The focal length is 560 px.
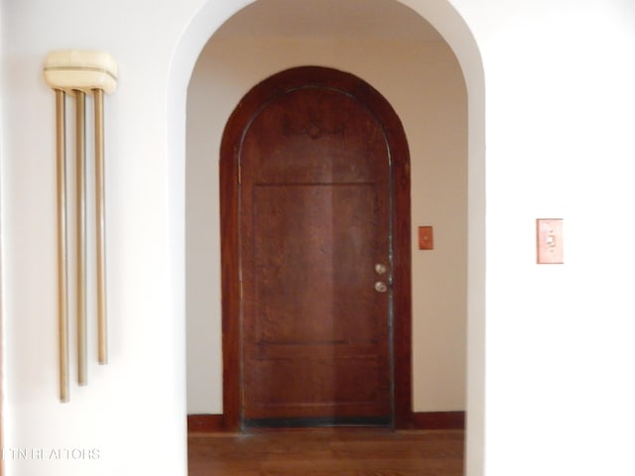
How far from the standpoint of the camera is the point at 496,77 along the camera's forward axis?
62.1 inches

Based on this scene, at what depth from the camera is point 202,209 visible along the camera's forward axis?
10.1ft

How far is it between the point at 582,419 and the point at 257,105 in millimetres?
2206

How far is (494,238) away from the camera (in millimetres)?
1586

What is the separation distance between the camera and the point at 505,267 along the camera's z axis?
1589 millimetres

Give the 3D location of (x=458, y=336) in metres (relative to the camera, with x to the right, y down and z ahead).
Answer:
(0.80, 0.56, 3.15)

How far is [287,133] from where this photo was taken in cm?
308

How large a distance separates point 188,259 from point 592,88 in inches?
86.0

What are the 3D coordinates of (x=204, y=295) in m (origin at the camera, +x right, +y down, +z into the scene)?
(-0.62, 0.31, 3.08)

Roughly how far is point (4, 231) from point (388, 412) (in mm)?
2281

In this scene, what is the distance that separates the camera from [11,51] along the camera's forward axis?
4.99 ft

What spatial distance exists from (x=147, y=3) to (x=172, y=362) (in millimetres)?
998

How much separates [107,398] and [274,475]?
1.31m

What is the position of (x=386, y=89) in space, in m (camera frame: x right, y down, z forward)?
(0.38, -0.82, 3.10)

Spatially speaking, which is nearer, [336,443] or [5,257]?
[5,257]

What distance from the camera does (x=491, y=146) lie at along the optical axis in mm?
1582

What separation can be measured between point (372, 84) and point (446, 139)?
20.3 inches

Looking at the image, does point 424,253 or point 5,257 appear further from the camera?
point 424,253

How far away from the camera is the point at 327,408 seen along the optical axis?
314 centimetres

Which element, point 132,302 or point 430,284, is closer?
point 132,302

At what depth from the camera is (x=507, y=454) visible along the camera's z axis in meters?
1.59
